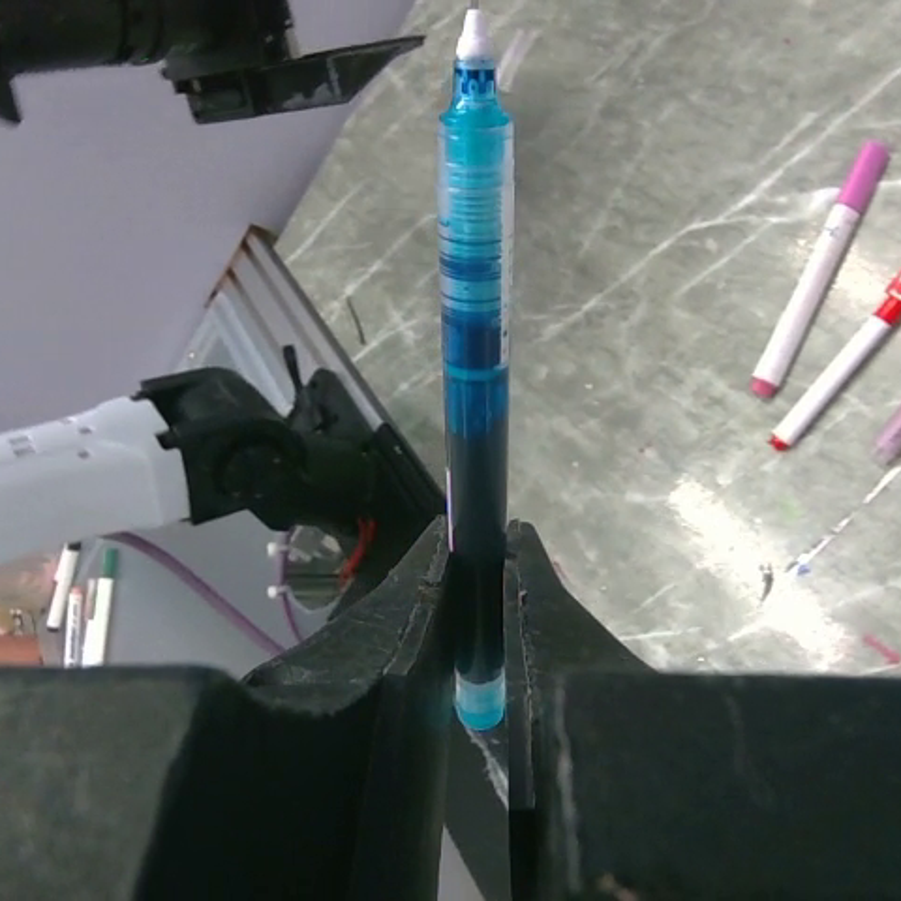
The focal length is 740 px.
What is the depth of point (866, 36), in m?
0.348
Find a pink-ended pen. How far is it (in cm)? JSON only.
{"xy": [892, 442], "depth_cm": 30.7}
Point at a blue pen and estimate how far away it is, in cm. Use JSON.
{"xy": [475, 126], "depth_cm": 8.6}
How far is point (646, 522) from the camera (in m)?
0.382
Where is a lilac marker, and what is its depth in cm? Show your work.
Position in the image: (858, 188)
Edge pixels: (760, 395), (880, 143)
Span in the image = sqrt((880 - 760)**2 + (395 - 143)**2) = 279 px
Actual span ~ 12.5 cm
Depth = focal length * actual span / span in the image = 740 * 12.5 / 279 = 33.2 cm
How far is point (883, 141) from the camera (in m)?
0.336
